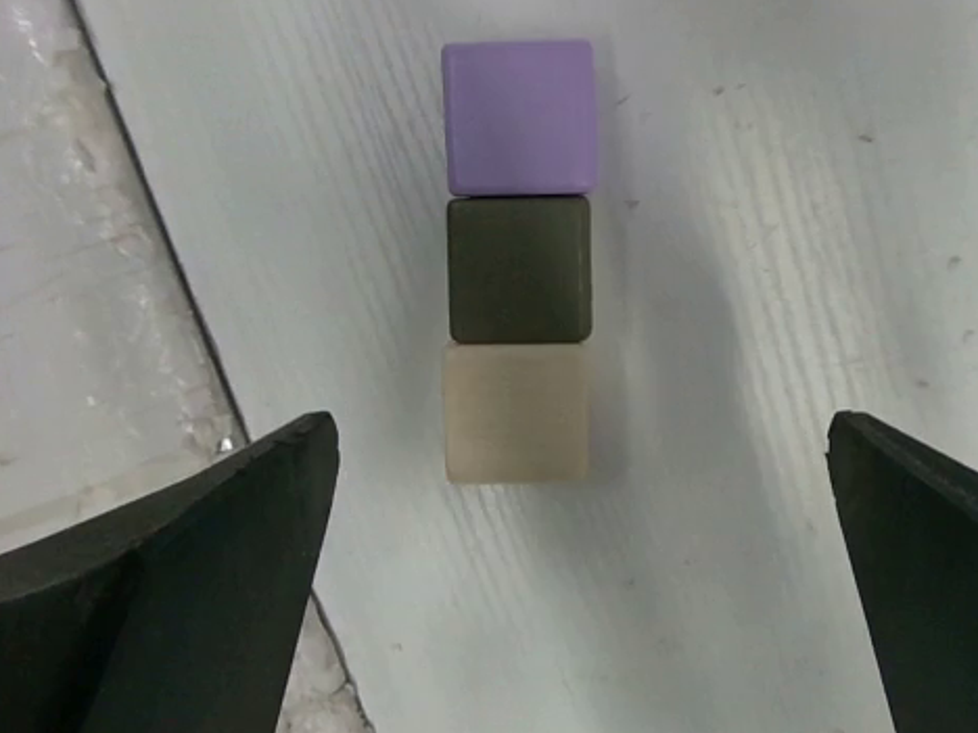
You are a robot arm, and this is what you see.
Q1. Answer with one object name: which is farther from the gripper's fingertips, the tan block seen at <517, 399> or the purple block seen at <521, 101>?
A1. purple block

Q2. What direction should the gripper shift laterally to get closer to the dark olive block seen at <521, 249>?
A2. left

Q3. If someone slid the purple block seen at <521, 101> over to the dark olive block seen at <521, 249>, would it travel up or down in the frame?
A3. down

